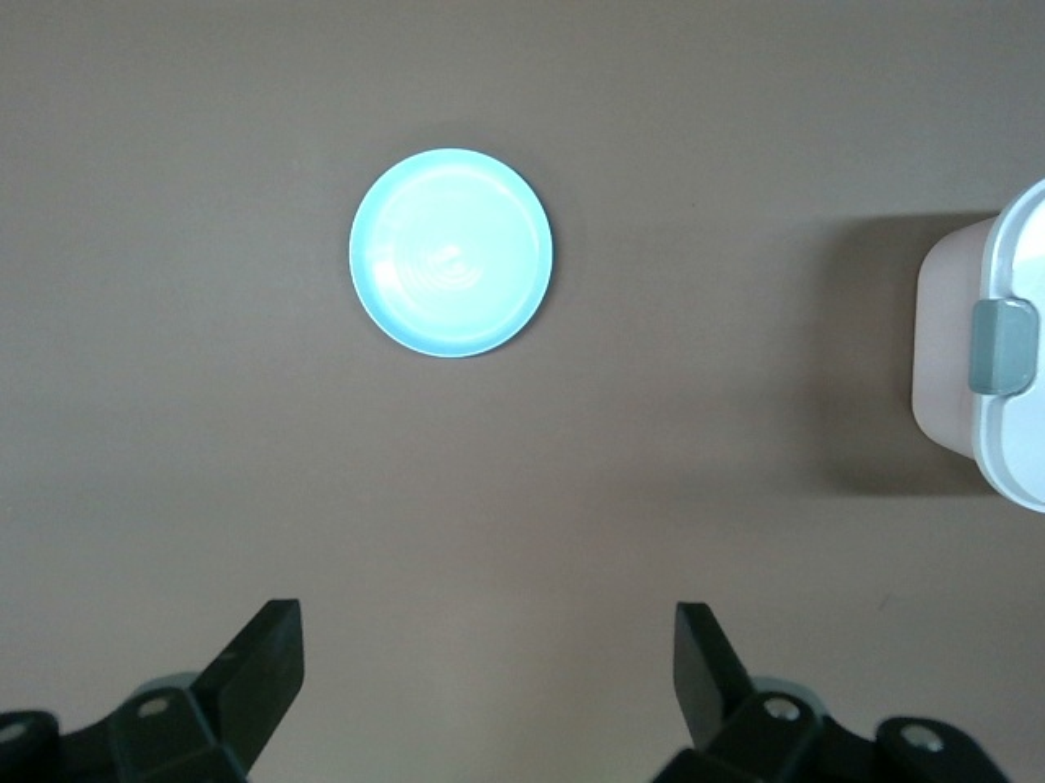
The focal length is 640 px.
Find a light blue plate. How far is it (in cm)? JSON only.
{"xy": [451, 235], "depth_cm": 58.0}
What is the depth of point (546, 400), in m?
0.60
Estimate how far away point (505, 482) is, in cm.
60.9
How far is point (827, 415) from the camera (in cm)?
58.5
